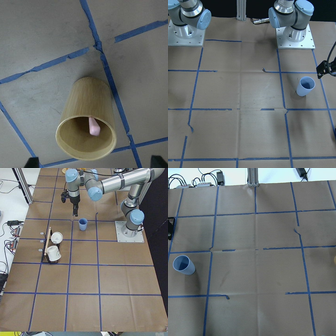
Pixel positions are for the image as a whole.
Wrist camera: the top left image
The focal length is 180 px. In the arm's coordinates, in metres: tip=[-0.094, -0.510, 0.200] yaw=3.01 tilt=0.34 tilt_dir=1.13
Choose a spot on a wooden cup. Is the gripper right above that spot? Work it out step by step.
Wooden cup: pixel (87, 104)
Spot straight below the gripper: (96, 109)
Gap right in the image ≈ -0.014 m
Gap up in the image ≈ 0.003 m
Image right, in the arm's axes = (cos(yaw), sin(yaw)) = (cos(3.01), sin(3.01)) = (-0.991, 0.131)
Image up, in the arm's axes = (-sin(yaw), cos(yaw)) = (-0.131, -0.991)
Move = gap right × image right + gap up × image up = -0.014 × (-0.991, 0.131) + 0.003 × (-0.131, -0.991) = (0.013, -0.005) m
Goal = tip + move = (-0.094, -0.510) + (0.013, -0.005) = (-0.081, -0.515) m
Length of the move = √(0.013² + (-0.005)²) = 0.014 m
Lined up (within 0.02 m)? 0.014 < 0.02, so yes
